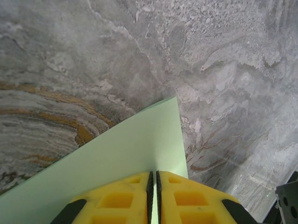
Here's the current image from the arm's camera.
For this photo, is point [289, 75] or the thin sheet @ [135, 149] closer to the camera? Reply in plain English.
Out of point [289, 75] and the thin sheet @ [135, 149], closest to the camera is the thin sheet @ [135, 149].
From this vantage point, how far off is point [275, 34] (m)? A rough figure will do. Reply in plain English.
In this image, the depth of point [275, 34] is roughly 0.15 metres.
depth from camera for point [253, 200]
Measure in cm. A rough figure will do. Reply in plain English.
From the lens, point [253, 200] is about 24 centimetres away.
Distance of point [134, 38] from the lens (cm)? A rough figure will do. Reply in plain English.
The depth of point [134, 38] is 7 centimetres.
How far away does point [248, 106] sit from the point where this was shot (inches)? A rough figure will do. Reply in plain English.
The estimated depth of point [248, 106] from the camera is 6 inches.
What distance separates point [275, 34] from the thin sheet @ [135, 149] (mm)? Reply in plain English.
The actual distance between point [275, 34] and the thin sheet @ [135, 149] is close to 150 millimetres.
